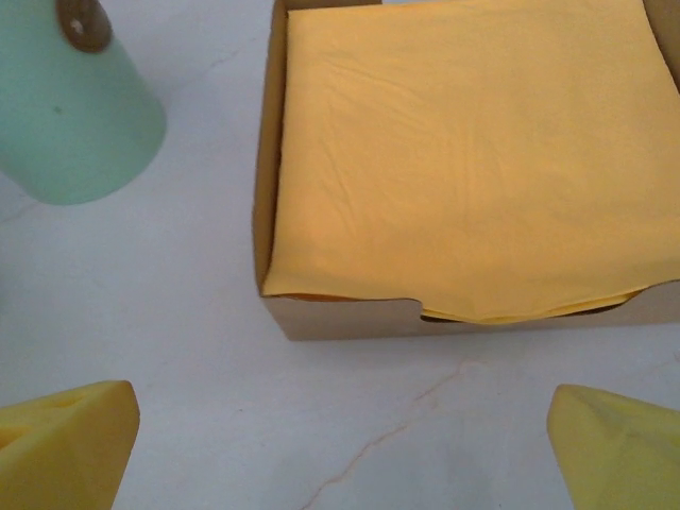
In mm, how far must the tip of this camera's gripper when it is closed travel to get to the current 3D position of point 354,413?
101

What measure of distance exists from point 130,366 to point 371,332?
0.123 meters

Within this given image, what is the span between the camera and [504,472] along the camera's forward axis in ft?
0.562

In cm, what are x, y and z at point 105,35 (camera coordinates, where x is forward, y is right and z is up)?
(22.0, -12.4, 11.7)

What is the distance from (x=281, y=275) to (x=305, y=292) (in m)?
0.012

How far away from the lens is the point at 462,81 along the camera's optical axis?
224 millimetres

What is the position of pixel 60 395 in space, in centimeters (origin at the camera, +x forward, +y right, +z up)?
(8.4, -5.6, -2.9)

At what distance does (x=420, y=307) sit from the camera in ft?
0.522

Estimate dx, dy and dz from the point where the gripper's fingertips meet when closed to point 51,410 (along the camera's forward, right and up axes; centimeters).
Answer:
(-1.8, -5.4, 0.5)

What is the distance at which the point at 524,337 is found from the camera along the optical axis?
0.196 meters

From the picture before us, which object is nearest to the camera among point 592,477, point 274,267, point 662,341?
point 592,477

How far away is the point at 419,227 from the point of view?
17.9 cm

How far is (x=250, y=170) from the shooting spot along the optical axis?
259 millimetres

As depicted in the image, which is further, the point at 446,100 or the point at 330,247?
the point at 446,100

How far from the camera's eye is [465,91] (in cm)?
22.0

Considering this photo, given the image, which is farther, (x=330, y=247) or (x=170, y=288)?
(x=170, y=288)

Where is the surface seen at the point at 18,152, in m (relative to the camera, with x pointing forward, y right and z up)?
(0.220, -0.170, 0.055)

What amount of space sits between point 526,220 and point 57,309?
0.804 ft

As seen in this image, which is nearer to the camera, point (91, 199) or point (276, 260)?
point (276, 260)

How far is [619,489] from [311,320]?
120mm

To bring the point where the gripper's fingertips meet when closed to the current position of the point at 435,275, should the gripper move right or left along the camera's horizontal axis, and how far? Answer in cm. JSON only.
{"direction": "right", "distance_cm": 3.7}

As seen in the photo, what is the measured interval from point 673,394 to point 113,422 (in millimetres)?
214

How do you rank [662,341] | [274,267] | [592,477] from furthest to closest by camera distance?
[662,341]
[274,267]
[592,477]

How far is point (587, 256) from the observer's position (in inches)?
6.72

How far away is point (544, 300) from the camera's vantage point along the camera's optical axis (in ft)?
0.527

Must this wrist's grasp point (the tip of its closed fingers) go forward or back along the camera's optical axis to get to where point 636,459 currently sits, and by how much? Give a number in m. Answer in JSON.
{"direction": "back", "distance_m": 0.025}

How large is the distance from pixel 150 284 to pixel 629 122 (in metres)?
0.259
